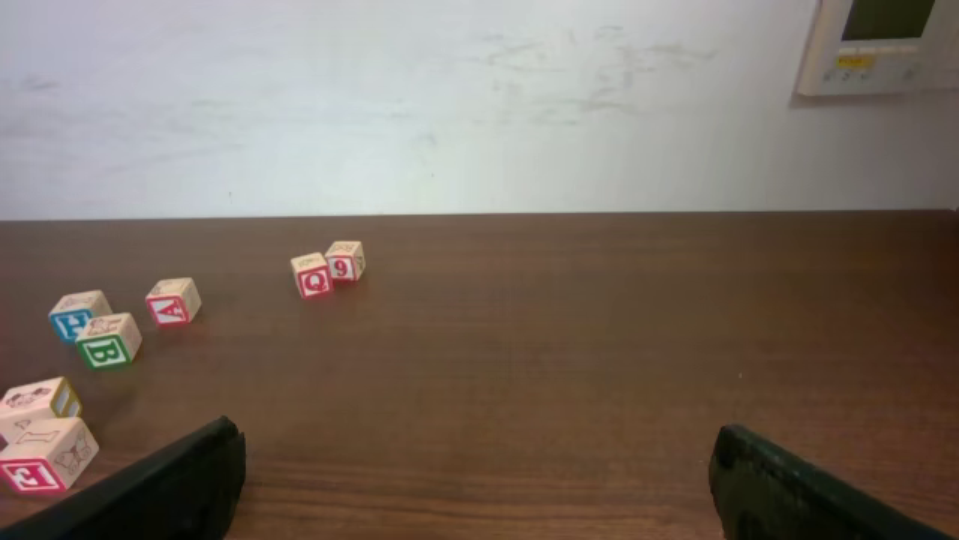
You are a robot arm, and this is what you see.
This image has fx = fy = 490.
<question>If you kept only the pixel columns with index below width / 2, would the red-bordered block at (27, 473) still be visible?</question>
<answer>yes</answer>
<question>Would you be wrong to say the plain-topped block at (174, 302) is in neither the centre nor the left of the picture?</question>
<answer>yes</answer>
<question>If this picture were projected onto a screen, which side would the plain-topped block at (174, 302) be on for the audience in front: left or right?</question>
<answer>left</answer>
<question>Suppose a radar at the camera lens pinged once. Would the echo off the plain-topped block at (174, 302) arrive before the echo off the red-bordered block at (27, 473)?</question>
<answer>no</answer>
